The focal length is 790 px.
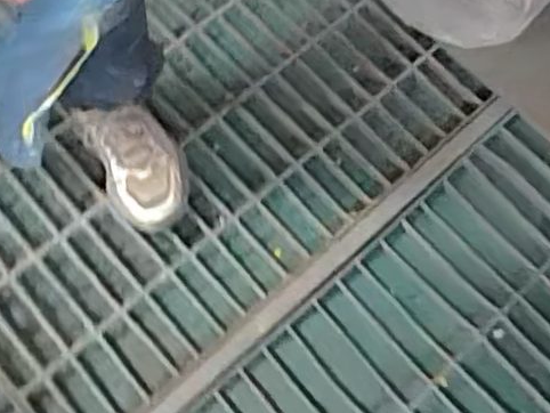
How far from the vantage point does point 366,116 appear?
3.798ft

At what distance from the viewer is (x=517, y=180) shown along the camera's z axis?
3.683ft

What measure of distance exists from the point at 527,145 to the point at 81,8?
32.78 inches

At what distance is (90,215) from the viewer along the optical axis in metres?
1.101

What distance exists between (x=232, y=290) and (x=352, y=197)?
0.209 metres

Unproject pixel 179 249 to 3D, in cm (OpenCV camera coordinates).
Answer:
(-12.9, 5.6, 109.6)

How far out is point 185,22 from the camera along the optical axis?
1.210m

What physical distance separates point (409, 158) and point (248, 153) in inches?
9.14

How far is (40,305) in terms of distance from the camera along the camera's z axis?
106.8cm

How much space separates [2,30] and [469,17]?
680 millimetres

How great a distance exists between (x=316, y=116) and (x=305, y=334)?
31.3 centimetres

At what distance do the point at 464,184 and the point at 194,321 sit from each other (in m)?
0.420

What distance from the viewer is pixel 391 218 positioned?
1.106 m

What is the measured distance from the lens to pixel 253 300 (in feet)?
3.524

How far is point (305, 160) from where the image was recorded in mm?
1144

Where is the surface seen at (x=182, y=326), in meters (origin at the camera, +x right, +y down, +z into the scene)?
(-0.120, 0.154, 1.062)

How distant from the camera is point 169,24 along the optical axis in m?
1.208

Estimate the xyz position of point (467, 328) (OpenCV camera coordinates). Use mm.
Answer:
(257, 160, 1071)
